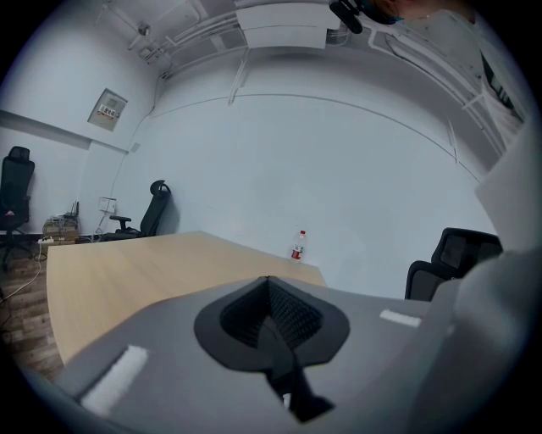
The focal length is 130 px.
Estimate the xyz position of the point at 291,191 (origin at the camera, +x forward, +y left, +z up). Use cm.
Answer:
(91.3, -16.5, 16.9)

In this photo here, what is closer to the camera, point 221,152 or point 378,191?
point 378,191

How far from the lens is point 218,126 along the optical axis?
1.061 m

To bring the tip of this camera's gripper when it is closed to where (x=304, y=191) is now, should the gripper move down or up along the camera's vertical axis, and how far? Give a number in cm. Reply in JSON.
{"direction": "up", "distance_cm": 22.7}

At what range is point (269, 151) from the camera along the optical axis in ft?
3.132

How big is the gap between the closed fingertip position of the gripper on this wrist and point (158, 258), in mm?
611

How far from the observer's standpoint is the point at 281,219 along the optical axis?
0.921 meters

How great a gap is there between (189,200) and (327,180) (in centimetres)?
120.9

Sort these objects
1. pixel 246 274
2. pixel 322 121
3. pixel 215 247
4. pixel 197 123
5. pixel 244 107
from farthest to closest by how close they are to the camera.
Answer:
1. pixel 197 123
2. pixel 244 107
3. pixel 322 121
4. pixel 215 247
5. pixel 246 274

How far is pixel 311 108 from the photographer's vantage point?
897mm

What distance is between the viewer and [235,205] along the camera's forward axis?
996 millimetres

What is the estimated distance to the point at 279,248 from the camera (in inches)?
36.17

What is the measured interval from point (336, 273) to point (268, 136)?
120.6 cm

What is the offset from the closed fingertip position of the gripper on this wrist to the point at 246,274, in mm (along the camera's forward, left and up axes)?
(446, 115, -221)

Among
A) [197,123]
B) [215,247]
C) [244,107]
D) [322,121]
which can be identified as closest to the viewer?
[215,247]

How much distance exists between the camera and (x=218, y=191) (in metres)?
1.031

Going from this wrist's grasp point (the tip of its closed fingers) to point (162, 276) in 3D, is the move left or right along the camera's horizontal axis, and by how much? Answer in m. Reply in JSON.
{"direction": "left", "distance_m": 0.387}

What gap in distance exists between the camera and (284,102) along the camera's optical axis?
0.944m

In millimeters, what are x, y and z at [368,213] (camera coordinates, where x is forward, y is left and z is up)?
(801, -732, 14)

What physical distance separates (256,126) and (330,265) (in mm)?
1281

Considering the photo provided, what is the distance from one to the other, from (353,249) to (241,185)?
0.980m

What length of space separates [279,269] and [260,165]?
30.05 inches

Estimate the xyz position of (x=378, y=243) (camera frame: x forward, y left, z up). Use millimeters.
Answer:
(777, -817, -215)

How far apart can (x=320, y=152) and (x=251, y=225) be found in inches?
30.45

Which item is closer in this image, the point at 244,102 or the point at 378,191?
the point at 378,191

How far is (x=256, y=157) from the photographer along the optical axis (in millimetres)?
975

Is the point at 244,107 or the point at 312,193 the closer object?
the point at 312,193
